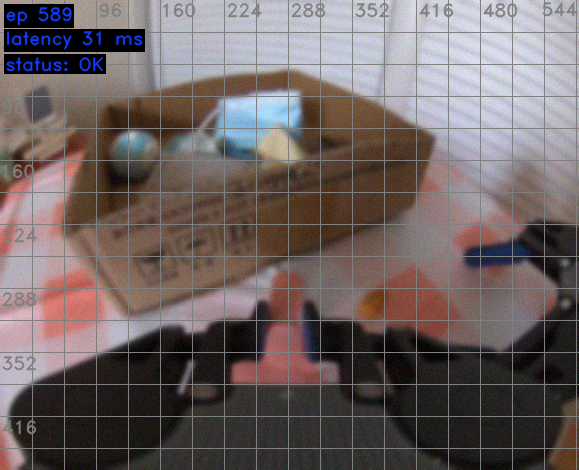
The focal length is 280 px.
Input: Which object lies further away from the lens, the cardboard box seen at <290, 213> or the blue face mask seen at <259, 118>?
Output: The blue face mask is the farther one.
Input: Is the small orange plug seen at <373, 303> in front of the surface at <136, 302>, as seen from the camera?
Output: No.
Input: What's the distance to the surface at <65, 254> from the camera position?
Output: Roughly 18.7 cm.
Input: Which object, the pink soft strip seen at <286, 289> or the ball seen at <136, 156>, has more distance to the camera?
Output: I think the ball.
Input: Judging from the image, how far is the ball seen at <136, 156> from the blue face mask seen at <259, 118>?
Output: Somewhere around 12.6 cm.
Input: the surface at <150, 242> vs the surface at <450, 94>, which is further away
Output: It would be the surface at <450, 94>.
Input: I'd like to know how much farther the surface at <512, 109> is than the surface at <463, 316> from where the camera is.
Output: 11.0 cm farther.
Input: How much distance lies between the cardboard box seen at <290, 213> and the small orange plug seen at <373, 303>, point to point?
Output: Best guess: 7.8 cm.
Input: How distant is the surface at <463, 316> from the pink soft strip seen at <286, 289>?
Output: ~13.5 cm
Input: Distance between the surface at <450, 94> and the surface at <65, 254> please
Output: I get 51.0 cm.
